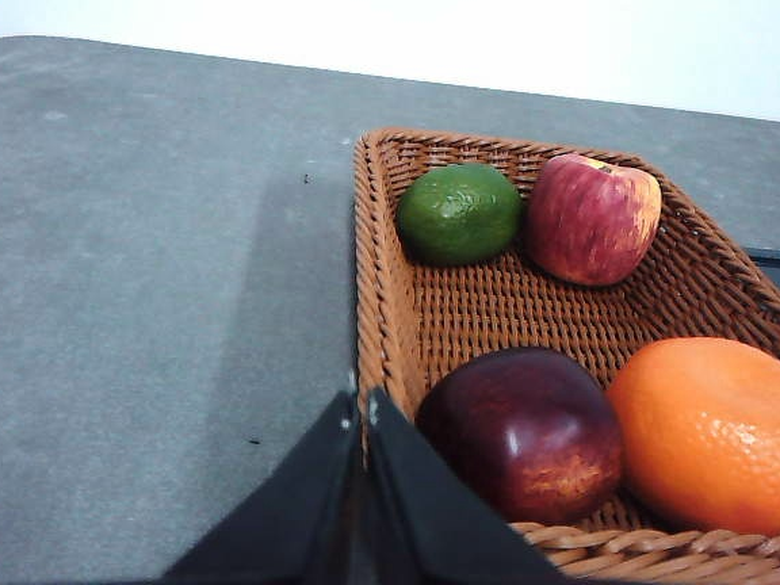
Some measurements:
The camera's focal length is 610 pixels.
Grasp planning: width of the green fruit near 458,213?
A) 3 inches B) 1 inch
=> A
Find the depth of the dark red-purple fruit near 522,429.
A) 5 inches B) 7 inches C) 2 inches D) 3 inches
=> B
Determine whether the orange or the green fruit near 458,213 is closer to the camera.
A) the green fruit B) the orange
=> B
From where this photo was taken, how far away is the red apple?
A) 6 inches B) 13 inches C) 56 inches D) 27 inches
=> B
